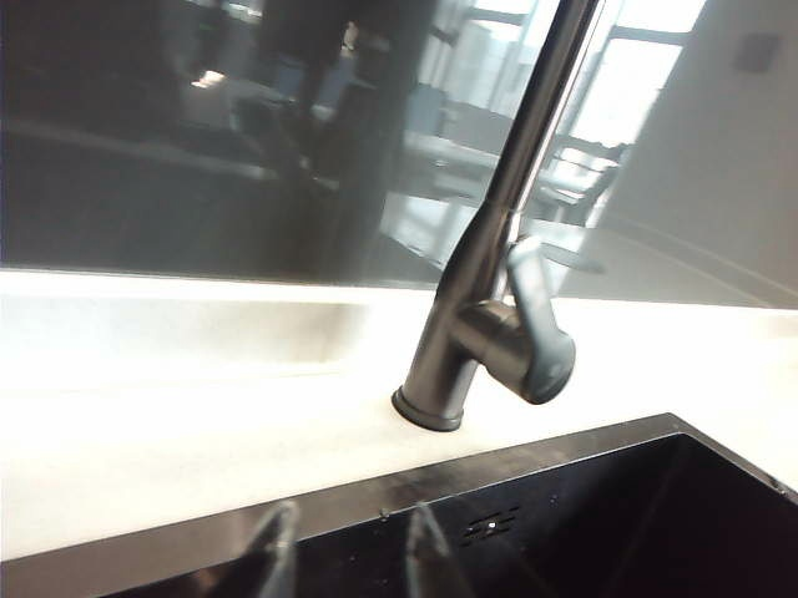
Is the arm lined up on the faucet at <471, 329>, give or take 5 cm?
No.
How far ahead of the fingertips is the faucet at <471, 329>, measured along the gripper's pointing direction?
Looks like 207 mm.
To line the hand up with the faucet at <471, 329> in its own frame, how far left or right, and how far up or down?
The gripper should go 42 mm to the right and 90 mm down.
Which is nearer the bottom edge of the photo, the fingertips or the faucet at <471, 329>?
The fingertips are nearer the bottom of the photo than the faucet at <471, 329>.
